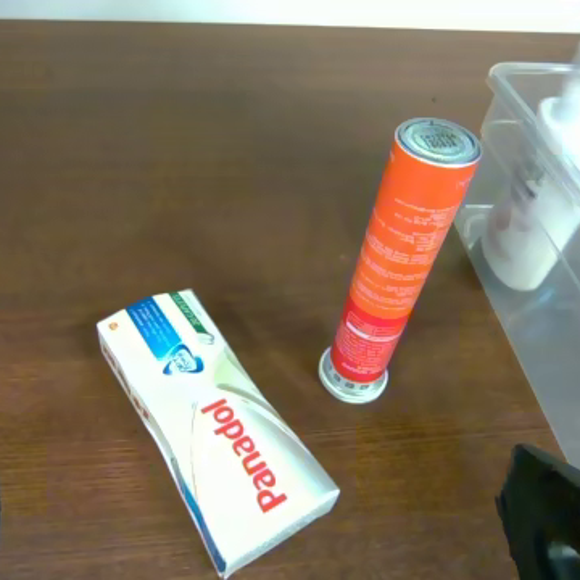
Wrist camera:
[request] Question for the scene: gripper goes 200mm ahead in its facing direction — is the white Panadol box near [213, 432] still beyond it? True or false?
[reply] False
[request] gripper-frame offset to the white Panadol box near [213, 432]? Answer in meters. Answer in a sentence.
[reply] The hand-frame displacement from the fingertips to the white Panadol box near [213, 432] is 0.015m to the left, 0.069m down and 0.091m forward.
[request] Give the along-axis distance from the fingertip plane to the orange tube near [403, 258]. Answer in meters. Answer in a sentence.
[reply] To be level with the orange tube near [403, 258], the gripper must still advance 0.102m.
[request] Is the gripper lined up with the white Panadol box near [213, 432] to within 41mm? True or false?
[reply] False
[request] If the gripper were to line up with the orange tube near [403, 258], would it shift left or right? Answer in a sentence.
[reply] With the gripper as reference, the orange tube near [403, 258] sits to the right.
